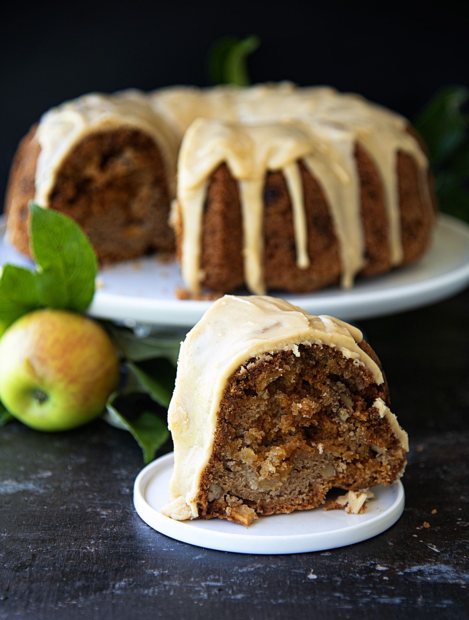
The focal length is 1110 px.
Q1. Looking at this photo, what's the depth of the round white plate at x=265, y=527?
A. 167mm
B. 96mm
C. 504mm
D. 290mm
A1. C

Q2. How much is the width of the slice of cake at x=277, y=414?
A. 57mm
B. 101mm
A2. B

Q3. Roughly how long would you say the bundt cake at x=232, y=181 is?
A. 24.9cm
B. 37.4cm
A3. A

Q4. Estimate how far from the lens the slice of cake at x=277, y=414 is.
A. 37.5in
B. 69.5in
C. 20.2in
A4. C

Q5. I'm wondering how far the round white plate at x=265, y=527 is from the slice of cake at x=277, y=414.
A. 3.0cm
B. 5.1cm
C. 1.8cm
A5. B

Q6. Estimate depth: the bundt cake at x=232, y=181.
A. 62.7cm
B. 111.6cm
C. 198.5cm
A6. A

